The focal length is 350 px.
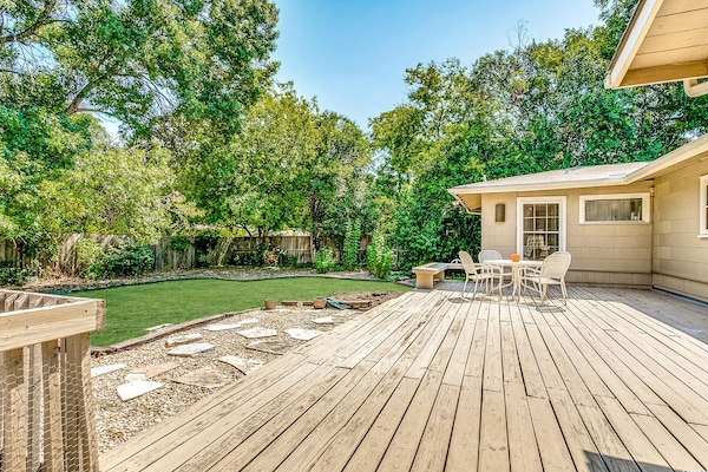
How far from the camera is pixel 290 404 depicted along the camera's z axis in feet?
7.28

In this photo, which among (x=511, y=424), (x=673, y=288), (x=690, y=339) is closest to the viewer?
(x=511, y=424)

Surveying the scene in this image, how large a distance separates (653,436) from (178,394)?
311 cm

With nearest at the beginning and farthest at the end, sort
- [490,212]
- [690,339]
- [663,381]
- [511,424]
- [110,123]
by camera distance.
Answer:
[511,424], [663,381], [690,339], [490,212], [110,123]

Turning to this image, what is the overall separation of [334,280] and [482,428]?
8300 millimetres

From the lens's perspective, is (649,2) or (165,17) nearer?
(649,2)

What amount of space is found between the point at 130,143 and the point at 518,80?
14.7 metres

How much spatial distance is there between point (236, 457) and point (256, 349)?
7.06 feet

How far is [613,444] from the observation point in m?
1.79

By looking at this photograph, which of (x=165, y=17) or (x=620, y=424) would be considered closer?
(x=620, y=424)

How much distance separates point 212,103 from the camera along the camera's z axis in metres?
10.7

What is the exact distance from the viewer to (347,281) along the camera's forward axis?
989 centimetres

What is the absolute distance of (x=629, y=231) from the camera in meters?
7.18

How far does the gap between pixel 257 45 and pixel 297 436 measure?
13.0 meters

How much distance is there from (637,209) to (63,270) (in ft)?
47.0

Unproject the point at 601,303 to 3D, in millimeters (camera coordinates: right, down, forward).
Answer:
(3894, 1066, 5514)

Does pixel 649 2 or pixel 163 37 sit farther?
pixel 163 37

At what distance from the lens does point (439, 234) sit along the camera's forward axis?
1097 centimetres

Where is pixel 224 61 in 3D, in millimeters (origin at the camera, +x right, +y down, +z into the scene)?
(-4298, -5793, 11538)

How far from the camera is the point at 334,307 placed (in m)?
5.97

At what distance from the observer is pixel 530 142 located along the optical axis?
43.8ft

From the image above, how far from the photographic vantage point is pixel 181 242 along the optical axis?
12.6m

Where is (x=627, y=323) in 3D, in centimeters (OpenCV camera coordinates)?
(332, 107, 426)
